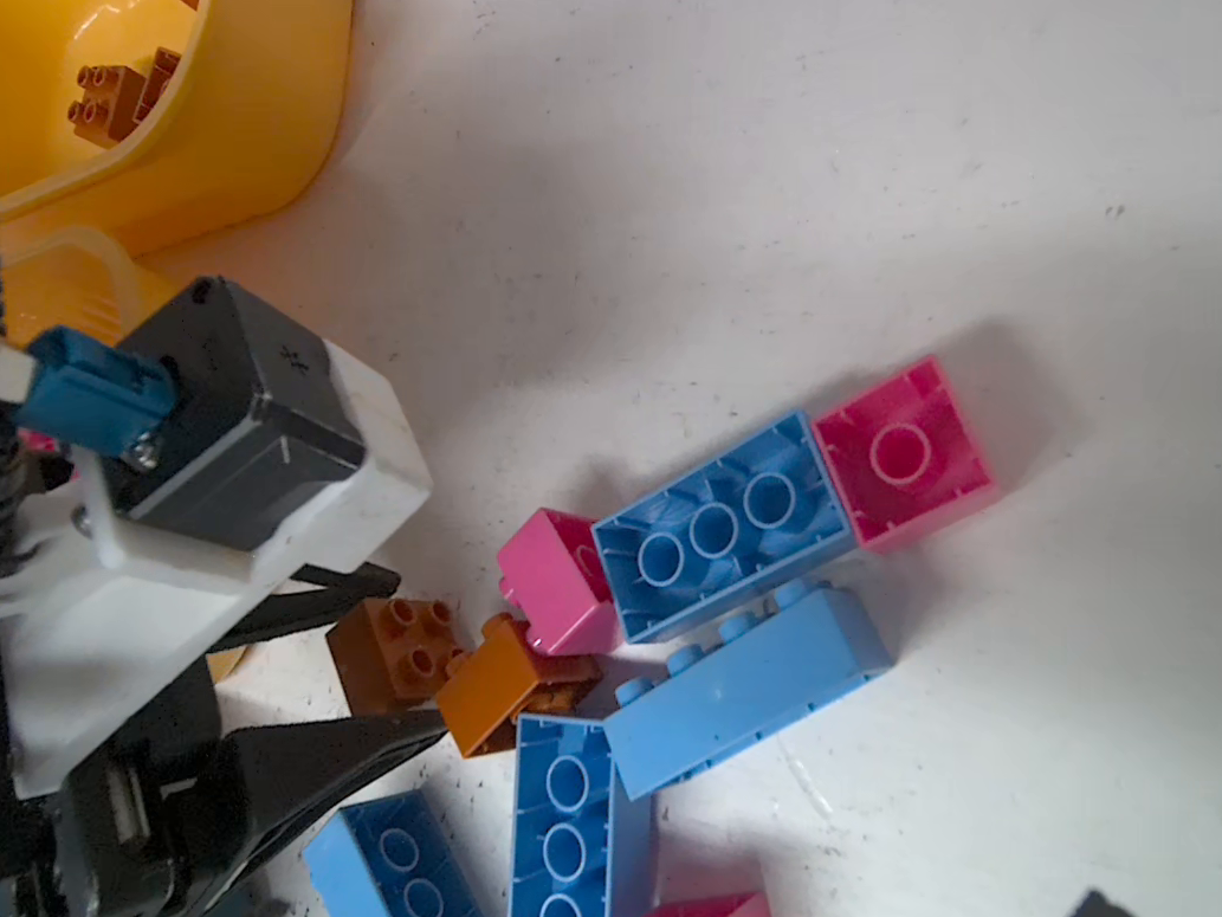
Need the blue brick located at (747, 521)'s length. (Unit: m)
Maybe 0.06 m.
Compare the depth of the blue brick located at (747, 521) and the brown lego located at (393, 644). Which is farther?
The farther one is the brown lego.
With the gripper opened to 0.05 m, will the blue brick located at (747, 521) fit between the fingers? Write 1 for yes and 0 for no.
1
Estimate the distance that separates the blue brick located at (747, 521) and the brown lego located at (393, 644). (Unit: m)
I'd say 0.12 m.
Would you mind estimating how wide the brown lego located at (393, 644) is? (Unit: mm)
Best guess: 35 mm.
